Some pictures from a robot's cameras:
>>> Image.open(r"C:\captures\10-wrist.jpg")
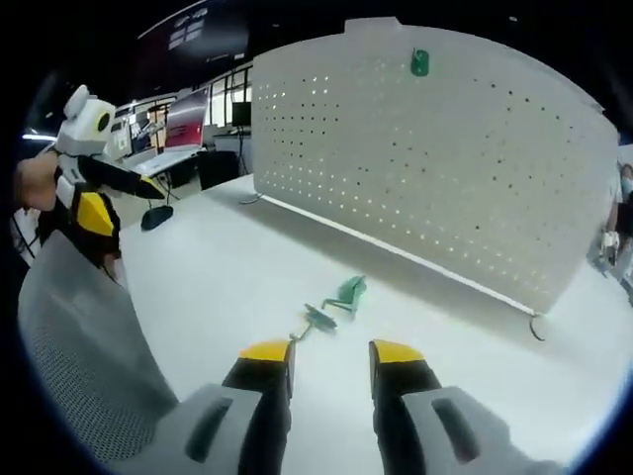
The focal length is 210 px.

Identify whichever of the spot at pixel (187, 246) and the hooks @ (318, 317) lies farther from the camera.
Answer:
the spot at pixel (187, 246)
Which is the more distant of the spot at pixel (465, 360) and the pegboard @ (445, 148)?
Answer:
the pegboard @ (445, 148)
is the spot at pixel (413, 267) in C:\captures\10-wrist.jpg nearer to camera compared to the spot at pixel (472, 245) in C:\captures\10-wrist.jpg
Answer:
nope
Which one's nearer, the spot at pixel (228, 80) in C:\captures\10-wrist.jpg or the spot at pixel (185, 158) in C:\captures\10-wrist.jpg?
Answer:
the spot at pixel (185, 158) in C:\captures\10-wrist.jpg
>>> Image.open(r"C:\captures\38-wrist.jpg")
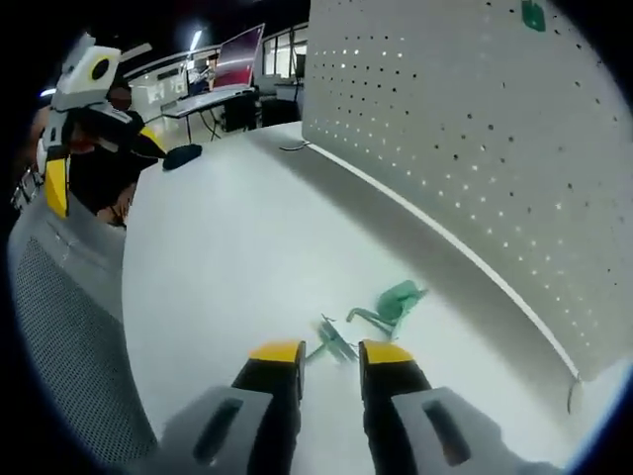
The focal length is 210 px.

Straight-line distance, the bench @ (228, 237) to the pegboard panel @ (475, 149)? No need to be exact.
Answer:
28 centimetres
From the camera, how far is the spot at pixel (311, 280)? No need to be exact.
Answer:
19 centimetres
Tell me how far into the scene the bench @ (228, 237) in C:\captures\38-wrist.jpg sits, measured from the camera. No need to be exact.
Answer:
21 centimetres
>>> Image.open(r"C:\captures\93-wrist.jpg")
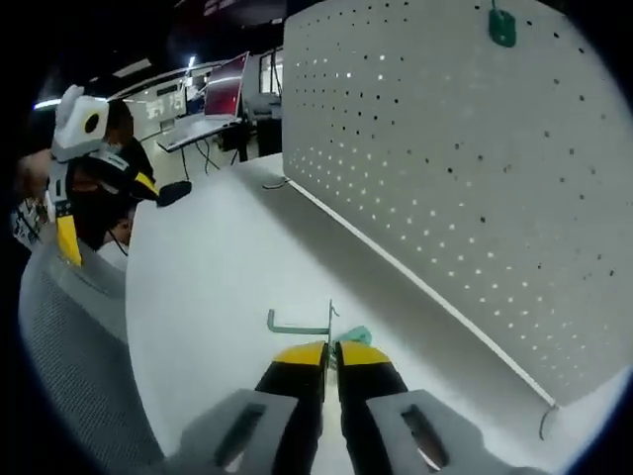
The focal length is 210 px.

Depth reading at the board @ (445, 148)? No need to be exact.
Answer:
16 centimetres
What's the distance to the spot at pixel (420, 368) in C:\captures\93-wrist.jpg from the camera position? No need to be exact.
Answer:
18 centimetres
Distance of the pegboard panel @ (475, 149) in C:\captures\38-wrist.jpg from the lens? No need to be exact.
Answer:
16 centimetres
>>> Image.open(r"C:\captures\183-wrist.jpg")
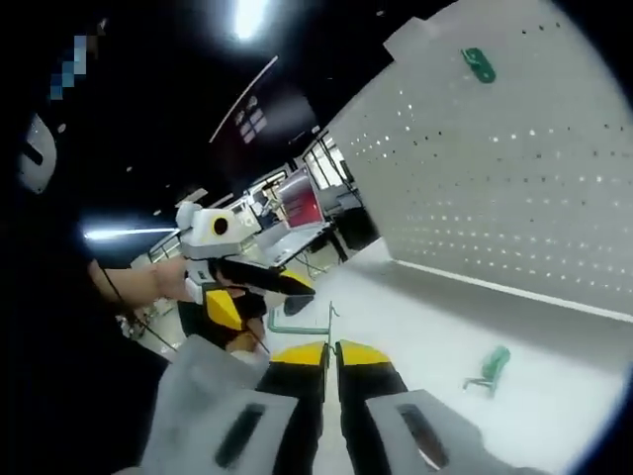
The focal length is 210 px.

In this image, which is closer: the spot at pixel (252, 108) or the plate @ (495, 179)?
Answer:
the plate @ (495, 179)
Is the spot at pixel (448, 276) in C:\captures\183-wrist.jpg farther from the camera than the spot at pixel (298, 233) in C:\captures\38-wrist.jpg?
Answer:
yep
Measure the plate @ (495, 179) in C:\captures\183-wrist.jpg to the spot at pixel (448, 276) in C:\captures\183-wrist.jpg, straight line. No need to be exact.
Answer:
23 centimetres
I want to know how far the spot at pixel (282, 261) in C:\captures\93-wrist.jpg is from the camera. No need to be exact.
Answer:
28 centimetres
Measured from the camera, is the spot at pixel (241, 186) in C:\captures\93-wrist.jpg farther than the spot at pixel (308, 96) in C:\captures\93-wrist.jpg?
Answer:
yep
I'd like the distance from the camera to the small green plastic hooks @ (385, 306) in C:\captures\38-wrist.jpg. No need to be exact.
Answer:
17 centimetres
